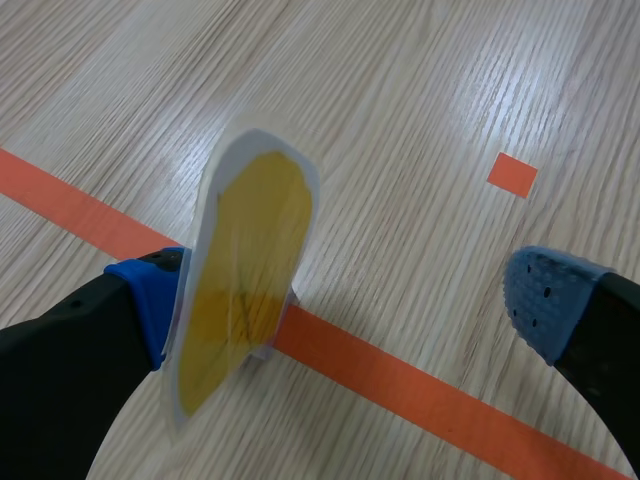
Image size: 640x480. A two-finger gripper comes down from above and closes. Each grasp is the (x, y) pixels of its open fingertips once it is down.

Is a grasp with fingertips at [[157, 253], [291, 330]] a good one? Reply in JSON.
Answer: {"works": true}

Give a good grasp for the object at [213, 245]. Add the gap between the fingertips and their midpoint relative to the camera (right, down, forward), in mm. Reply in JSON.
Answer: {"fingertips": [[161, 219], [308, 316]], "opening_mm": 52, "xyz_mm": [-25, 5, 108]}

